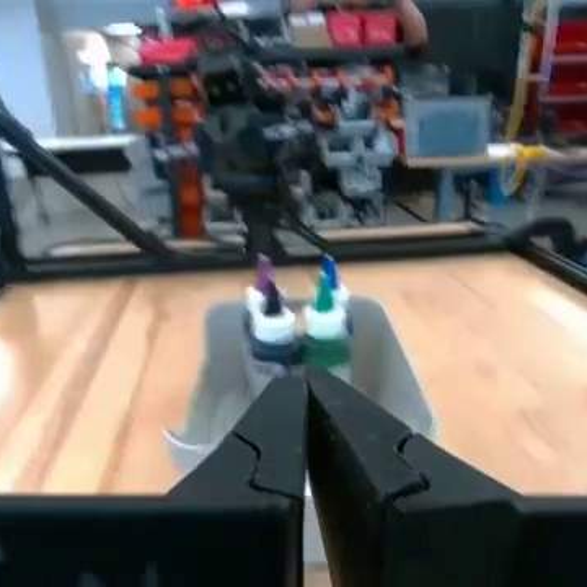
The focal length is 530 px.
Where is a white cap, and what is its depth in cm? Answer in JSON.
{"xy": [273, 326], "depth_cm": 35.0}
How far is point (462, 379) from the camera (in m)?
0.46
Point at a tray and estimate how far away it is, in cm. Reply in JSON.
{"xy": [382, 369], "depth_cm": 40.0}
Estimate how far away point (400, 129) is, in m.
2.27
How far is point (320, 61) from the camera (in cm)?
204.9
